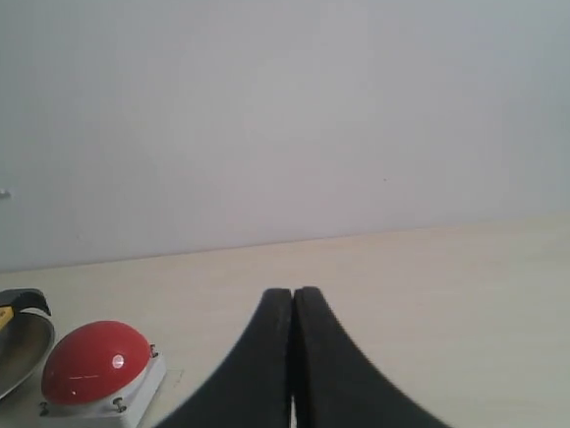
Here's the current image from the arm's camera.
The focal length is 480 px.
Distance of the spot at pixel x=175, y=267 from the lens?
0.702 m
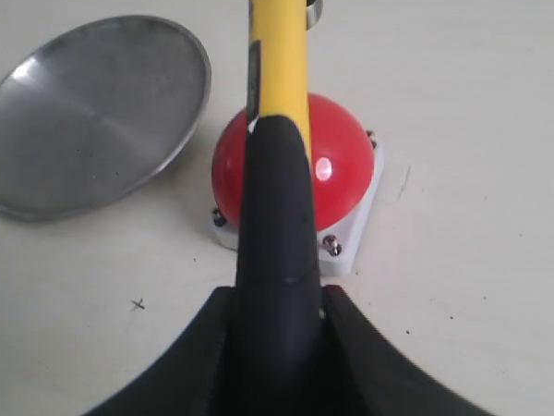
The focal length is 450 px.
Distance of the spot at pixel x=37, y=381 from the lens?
0.272 m
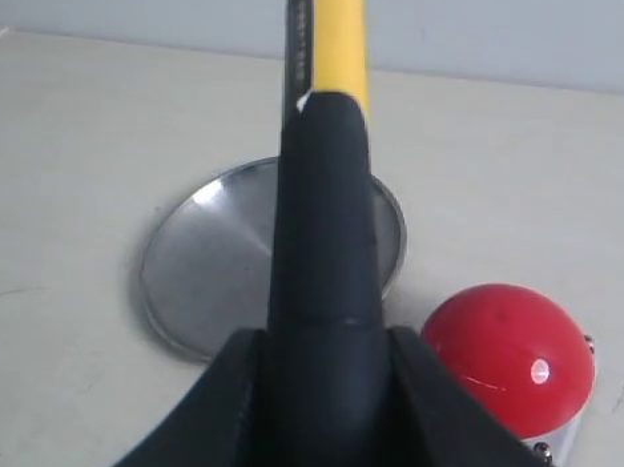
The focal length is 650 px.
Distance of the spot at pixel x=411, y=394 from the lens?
0.092 m
